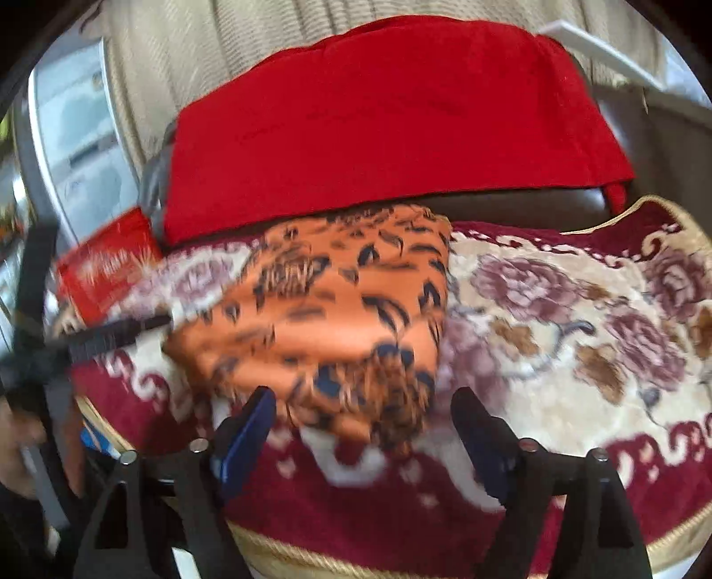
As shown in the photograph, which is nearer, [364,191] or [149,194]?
[364,191]

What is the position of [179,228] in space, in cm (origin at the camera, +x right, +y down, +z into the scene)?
(-57.5, -26.7, 69.6)

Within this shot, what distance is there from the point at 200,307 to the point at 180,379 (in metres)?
0.19

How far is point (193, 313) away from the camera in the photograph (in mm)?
455

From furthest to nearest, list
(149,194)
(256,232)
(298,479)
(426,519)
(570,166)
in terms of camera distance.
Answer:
(149,194) → (256,232) → (570,166) → (298,479) → (426,519)

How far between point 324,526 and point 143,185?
1504mm

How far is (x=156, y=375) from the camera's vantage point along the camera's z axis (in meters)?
0.35

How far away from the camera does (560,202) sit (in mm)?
389

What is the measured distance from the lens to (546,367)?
0.23 m

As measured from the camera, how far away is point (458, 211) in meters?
0.46

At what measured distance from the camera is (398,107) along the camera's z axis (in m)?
0.45

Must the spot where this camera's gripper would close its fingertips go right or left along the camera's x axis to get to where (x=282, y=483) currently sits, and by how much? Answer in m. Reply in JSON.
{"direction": "left", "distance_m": 0.071}

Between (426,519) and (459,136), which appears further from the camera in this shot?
(459,136)

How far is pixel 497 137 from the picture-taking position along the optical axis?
15.85 inches

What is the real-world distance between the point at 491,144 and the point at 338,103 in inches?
13.77

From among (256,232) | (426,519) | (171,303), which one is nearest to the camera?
(426,519)

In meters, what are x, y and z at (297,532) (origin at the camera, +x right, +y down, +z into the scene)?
(-0.053, 0.182, 0.169)

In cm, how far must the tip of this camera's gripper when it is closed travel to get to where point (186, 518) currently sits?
9.8

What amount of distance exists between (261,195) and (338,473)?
609 millimetres

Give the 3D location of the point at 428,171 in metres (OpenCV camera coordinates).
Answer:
(0.129, -0.271, 0.463)

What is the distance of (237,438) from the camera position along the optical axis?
0.266 ft

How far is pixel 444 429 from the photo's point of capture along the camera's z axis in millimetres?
215

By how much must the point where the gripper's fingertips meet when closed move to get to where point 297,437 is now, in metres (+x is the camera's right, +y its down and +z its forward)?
(-0.060, 0.079, 0.103)

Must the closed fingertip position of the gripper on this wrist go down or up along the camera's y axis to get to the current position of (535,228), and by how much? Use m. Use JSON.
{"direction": "up", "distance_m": 0.195}

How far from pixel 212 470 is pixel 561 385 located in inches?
11.09

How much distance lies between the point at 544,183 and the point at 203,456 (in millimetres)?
588

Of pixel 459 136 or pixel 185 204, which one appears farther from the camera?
pixel 185 204
